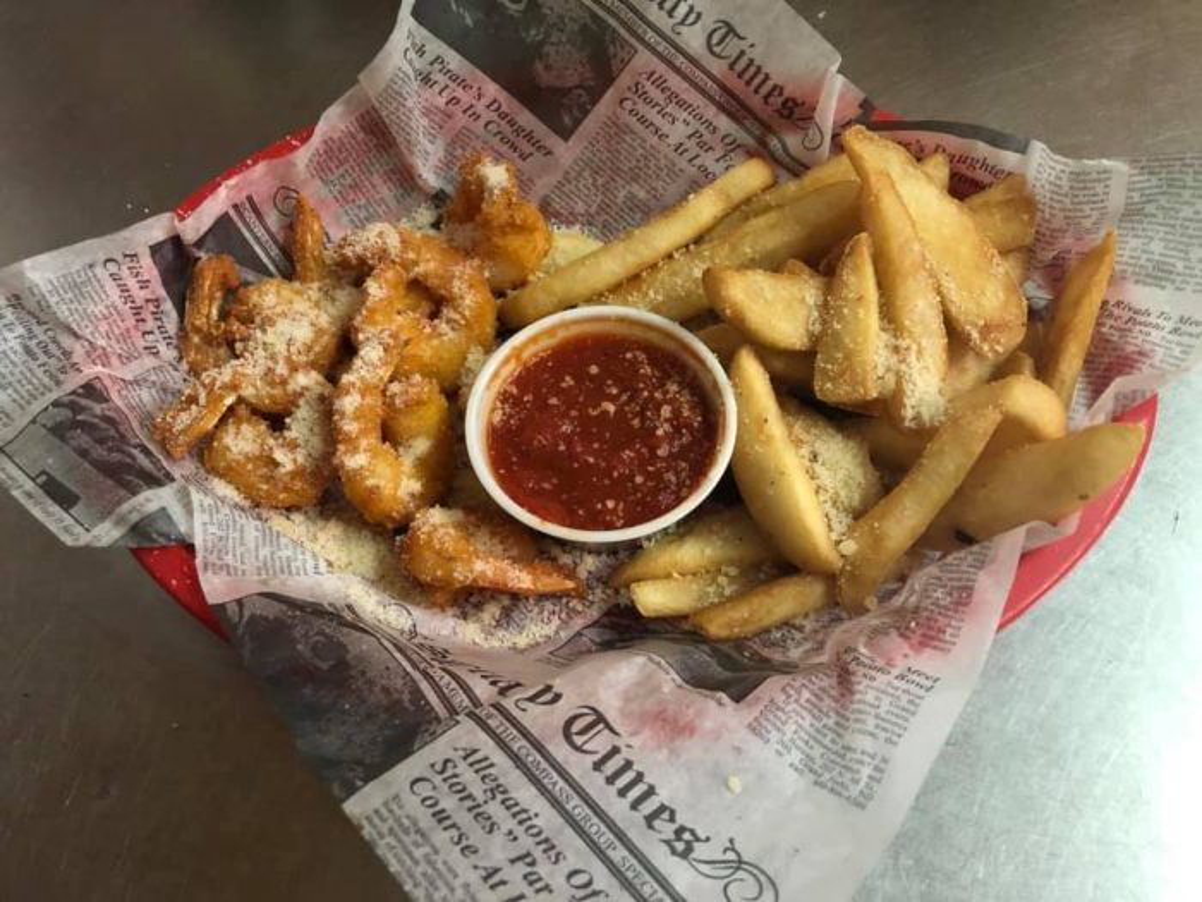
distance camera the french fry near <637, 246>
a. 408 millimeters b. 588 millimeters
a.
What's the camera depth reading for the red plastic basket?
a. 764 millimeters b. 378 millimeters c. 1544 millimeters
b.
Along its longest axis, how long is the french fry near <637, 246>?
a. 121 millimeters b. 79 millimeters
b.
teleop here, will the red plastic basket fit between the pads at 300 millimeters open?
a. Yes b. No
a.
Width across the red dipping sauce, please.
a. 58 millimeters b. 20 millimeters c. 34 millimeters
a.
How wide does the hand have to open to take the fried shrimp near <390, 435>?
a. 29 millimeters b. 13 millimeters
a.
The white dipping sauce cup — how wide is it in reality?
a. 46 millimeters b. 68 millimeters
b.
